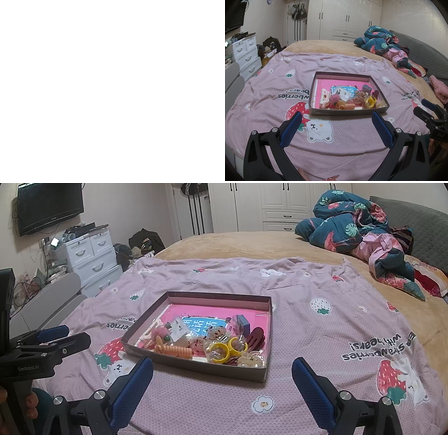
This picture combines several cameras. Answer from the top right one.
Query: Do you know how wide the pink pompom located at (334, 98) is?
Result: Around 4.2 cm.
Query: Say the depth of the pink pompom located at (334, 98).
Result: Around 27.9 cm.
